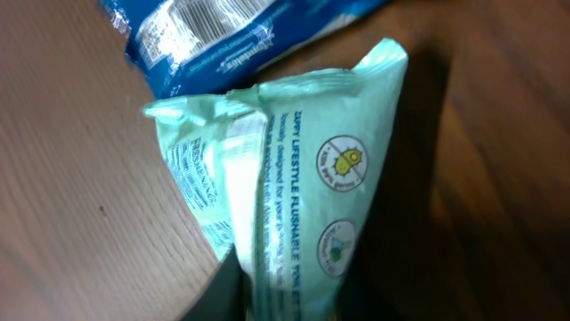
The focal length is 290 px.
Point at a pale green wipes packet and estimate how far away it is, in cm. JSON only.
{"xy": [273, 147], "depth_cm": 6.7}
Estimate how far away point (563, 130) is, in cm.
8.0
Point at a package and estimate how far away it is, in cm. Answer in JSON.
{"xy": [202, 41], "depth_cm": 8.8}
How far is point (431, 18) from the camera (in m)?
0.09
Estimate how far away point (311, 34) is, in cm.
8.6
